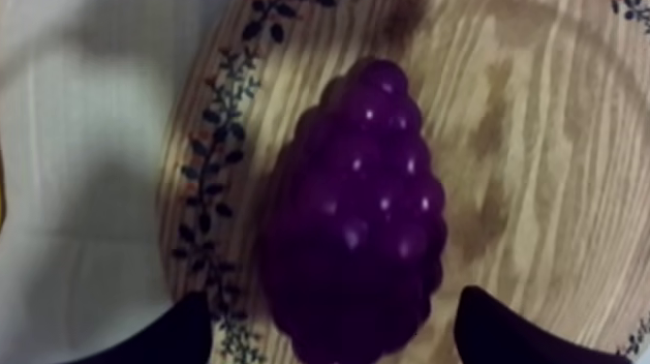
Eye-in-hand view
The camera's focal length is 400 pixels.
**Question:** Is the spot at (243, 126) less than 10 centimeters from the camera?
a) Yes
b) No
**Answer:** b

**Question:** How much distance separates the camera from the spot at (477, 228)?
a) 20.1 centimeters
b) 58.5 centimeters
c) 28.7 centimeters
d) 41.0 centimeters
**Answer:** a

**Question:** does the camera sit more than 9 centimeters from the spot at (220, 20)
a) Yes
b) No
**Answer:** a

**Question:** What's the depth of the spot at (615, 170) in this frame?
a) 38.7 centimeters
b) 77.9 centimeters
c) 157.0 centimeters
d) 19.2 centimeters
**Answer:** d

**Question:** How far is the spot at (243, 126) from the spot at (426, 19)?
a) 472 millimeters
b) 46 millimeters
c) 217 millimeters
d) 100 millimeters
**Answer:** d

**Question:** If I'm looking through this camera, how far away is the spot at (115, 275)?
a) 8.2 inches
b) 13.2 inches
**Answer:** a

